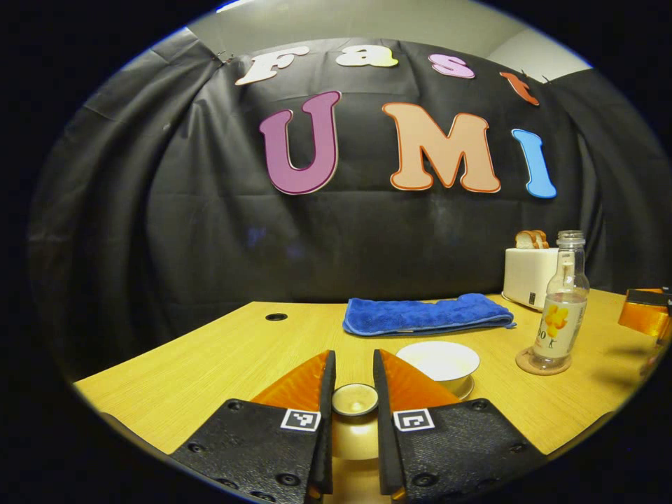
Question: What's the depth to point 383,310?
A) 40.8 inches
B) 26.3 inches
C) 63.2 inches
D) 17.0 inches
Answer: D

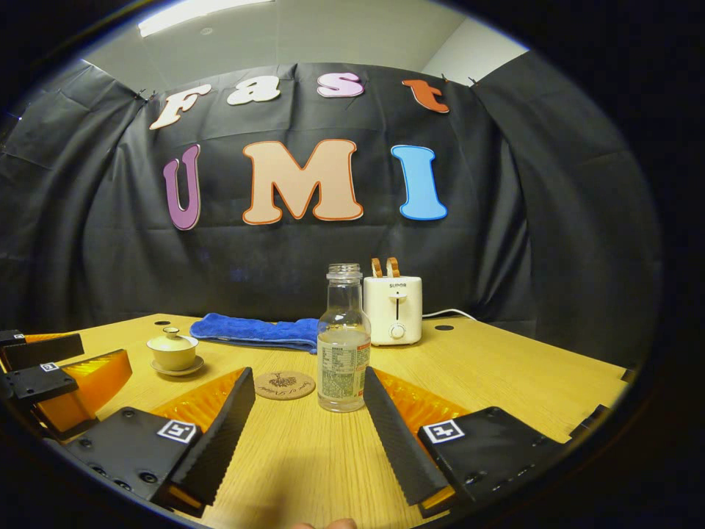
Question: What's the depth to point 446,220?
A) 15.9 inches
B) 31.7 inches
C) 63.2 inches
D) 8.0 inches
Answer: B

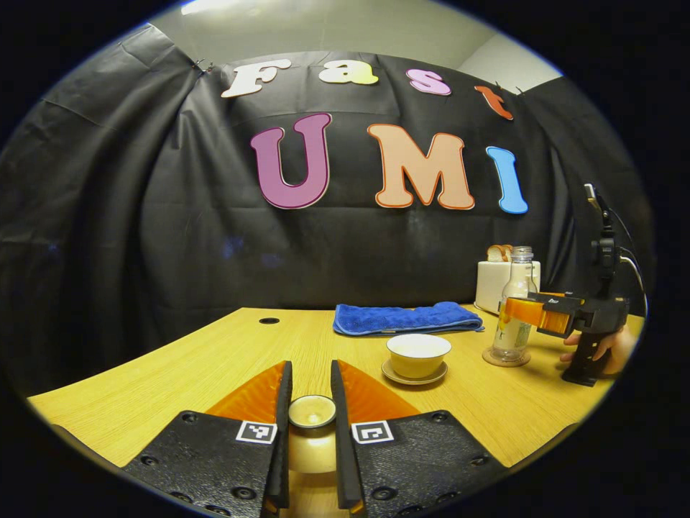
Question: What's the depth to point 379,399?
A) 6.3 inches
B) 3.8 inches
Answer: B

